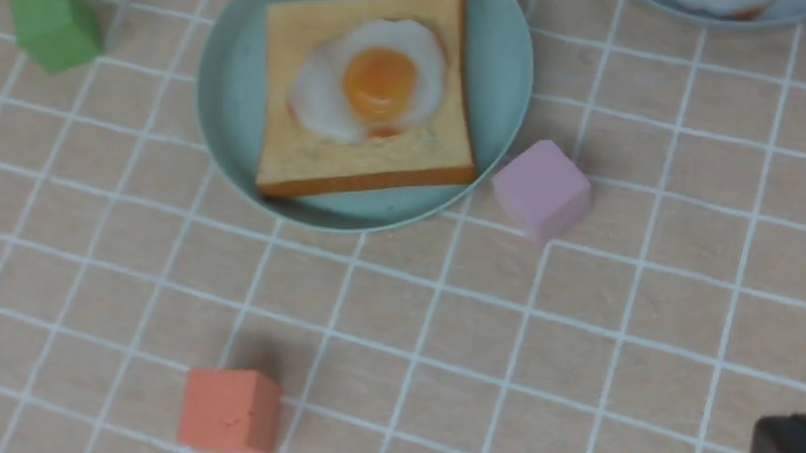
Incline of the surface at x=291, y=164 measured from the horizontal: 1 degree
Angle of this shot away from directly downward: 23 degrees
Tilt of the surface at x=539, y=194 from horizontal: 1 degree
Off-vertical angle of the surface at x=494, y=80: 76 degrees
